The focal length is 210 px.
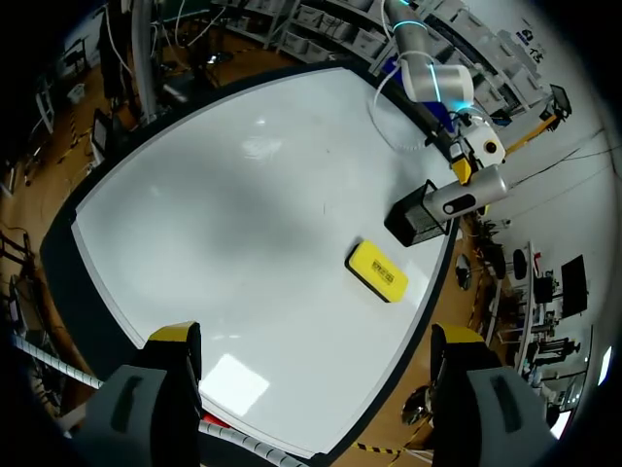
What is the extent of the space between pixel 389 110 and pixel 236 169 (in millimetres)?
526

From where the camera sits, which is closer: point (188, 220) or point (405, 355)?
point (188, 220)

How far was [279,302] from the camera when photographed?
258mm

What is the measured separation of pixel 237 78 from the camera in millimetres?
1326

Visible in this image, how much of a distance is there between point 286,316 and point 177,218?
20.2cm

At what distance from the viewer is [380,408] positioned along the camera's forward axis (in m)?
0.26

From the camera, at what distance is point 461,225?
6.234ft

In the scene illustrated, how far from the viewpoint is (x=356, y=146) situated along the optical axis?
40.5cm

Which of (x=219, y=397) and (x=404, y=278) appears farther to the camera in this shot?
(x=404, y=278)

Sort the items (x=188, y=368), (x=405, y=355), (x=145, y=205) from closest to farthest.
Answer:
(x=188, y=368) → (x=145, y=205) → (x=405, y=355)

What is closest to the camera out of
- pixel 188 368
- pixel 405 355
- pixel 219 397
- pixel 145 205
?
pixel 188 368

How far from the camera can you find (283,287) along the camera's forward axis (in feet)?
0.87

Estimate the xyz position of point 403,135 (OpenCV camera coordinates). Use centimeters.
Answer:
(25.6, -29.9, 50.7)

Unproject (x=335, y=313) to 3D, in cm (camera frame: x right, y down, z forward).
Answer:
(2.8, 10.9, 28.1)

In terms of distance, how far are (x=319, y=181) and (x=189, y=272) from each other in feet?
0.81

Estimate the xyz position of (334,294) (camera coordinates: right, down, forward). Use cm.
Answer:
(2.7, 8.2, 29.0)

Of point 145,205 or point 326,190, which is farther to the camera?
point 326,190

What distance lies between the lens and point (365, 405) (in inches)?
9.82

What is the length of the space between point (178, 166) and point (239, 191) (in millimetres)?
114

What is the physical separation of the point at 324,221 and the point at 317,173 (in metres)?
0.09

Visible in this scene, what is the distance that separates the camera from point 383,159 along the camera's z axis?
42.7cm

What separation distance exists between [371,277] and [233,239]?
20.3 cm

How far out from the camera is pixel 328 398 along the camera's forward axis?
23.6 cm
